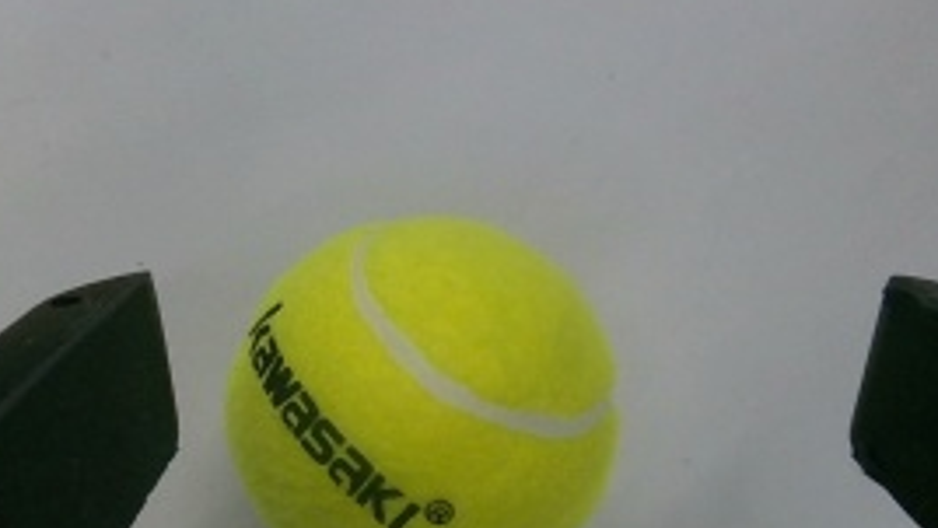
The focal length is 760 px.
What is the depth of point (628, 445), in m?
0.170
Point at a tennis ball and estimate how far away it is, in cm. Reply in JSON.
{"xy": [421, 382], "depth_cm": 10.3}
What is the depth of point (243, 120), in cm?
17.5
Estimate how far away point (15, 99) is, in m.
0.169
